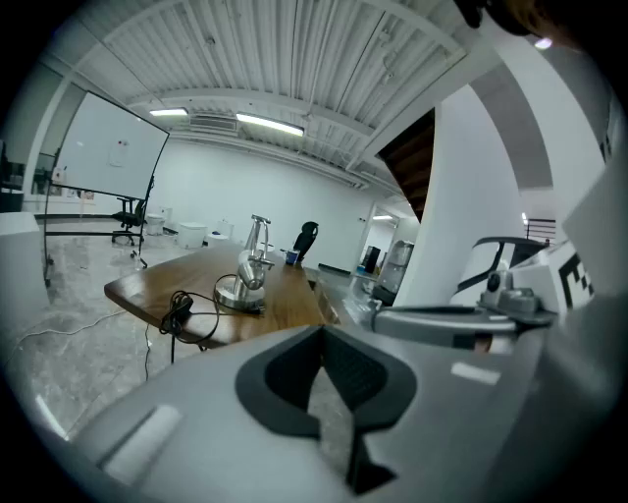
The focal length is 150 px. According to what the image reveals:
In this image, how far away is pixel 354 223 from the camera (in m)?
3.363

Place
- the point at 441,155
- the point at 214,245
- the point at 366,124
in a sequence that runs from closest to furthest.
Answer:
1. the point at 441,155
2. the point at 366,124
3. the point at 214,245

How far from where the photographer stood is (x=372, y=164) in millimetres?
2262

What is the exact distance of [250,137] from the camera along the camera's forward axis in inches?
104.66

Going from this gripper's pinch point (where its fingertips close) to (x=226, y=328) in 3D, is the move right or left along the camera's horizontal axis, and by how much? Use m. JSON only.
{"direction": "left", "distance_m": 0.201}

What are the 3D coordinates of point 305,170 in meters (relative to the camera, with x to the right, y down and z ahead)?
(-0.232, -1.801, 3.053)

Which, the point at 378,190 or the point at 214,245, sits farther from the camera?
the point at 378,190

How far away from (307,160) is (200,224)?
2.688m

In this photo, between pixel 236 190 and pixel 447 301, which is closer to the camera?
pixel 447 301

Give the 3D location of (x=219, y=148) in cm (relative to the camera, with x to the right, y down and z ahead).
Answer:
(-221.3, -234.3, 262.6)

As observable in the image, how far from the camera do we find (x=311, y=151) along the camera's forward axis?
9.347 feet

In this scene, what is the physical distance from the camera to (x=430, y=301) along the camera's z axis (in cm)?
86.1

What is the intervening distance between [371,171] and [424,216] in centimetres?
232.3

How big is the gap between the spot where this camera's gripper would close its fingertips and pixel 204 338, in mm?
273

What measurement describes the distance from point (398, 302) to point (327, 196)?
9.154ft

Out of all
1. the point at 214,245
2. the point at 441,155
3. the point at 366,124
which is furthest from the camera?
the point at 214,245

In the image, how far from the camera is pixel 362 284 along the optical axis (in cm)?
290.9

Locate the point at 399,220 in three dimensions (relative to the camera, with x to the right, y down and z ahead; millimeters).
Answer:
(2173, -794, 3500)

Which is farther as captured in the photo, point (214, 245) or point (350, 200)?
point (350, 200)

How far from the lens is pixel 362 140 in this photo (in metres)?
2.041

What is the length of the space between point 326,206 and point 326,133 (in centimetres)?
149.3

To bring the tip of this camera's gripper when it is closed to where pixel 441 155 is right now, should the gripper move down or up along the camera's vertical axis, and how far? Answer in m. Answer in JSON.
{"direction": "up", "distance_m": 0.747}

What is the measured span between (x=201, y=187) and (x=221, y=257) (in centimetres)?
325.4

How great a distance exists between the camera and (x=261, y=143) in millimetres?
2513

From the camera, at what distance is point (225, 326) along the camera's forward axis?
0.272 metres

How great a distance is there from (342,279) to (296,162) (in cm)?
263.6

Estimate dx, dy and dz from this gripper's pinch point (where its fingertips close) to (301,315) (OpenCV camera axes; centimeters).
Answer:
(-5.2, 14.6, 32.1)
